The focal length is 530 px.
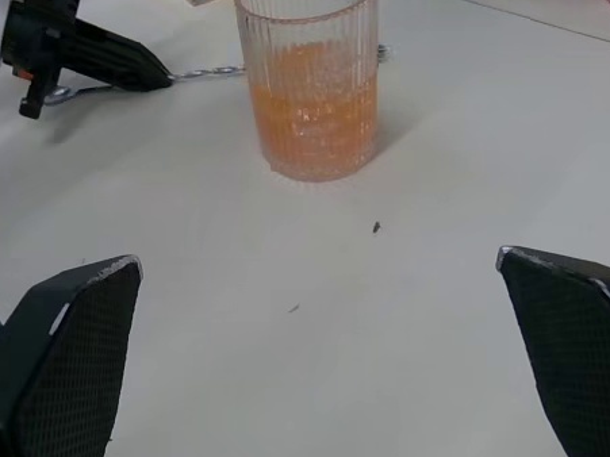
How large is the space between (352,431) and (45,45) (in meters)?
0.28

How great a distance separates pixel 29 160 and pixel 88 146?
0.124 feet

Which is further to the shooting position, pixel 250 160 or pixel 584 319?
pixel 250 160

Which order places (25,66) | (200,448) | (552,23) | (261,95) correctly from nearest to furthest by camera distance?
1. (200,448)
2. (261,95)
3. (25,66)
4. (552,23)

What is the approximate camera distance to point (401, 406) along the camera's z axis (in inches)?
7.90

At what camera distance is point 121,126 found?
33.9 centimetres

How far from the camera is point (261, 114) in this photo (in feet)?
0.93

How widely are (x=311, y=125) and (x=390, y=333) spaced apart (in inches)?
4.34

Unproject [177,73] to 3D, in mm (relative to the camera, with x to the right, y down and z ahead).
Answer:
(-91, -110, 374)

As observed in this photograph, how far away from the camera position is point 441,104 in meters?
0.33

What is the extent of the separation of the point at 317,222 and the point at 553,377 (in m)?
0.19

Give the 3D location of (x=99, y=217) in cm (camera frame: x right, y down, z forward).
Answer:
(-11.2, -0.6, 28.2)

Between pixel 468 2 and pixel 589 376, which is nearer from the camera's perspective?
pixel 589 376

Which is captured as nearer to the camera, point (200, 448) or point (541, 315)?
point (541, 315)

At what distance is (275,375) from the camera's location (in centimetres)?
21.2

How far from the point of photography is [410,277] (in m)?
0.24

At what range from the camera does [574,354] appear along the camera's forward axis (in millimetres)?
83

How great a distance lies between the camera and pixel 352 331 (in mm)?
224

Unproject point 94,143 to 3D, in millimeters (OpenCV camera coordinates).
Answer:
(-133, -53, 328)

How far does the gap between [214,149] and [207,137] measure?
0.045ft

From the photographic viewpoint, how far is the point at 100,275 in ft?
0.27

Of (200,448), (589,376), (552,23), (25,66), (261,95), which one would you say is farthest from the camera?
(552,23)
